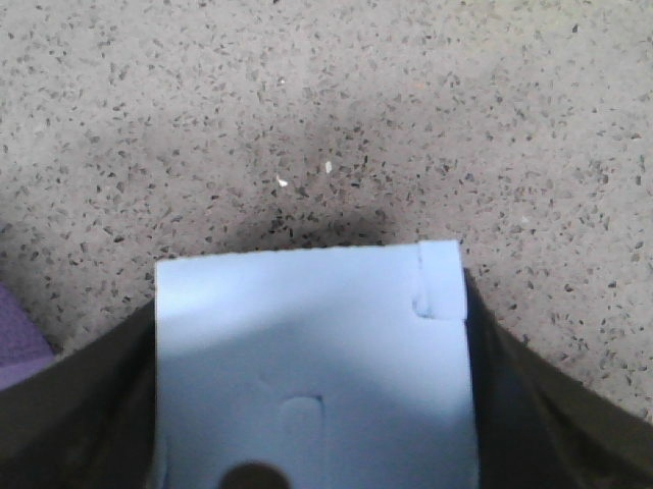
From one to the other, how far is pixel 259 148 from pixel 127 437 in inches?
3.97

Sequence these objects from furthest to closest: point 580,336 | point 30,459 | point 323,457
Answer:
point 580,336 → point 323,457 → point 30,459

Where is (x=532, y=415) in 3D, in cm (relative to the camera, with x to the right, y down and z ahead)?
(3.2, 3.0, 7.8)

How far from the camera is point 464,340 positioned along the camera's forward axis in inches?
3.73

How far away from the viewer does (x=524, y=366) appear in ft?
0.280

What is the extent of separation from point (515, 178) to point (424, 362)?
9.2cm

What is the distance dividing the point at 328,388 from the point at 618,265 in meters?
0.115

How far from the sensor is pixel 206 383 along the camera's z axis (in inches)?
3.58

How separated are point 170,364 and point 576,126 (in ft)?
0.480

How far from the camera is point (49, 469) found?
6.4 centimetres

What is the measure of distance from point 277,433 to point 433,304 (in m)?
0.037

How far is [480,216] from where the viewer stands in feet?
0.529

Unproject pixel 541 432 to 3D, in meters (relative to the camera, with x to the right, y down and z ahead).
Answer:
(0.032, 0.032, 0.076)

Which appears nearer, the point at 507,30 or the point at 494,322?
the point at 494,322

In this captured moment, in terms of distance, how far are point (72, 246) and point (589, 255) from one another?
162mm

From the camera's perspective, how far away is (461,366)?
0.094 metres

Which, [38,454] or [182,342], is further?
[182,342]

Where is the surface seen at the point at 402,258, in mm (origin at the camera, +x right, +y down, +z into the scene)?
(15, 7, 97)

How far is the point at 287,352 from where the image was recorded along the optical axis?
92mm

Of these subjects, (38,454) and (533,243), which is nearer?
(38,454)

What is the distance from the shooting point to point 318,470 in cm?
8.9

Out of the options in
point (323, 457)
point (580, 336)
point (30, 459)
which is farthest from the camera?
point (580, 336)

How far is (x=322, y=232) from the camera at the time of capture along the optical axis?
0.159m
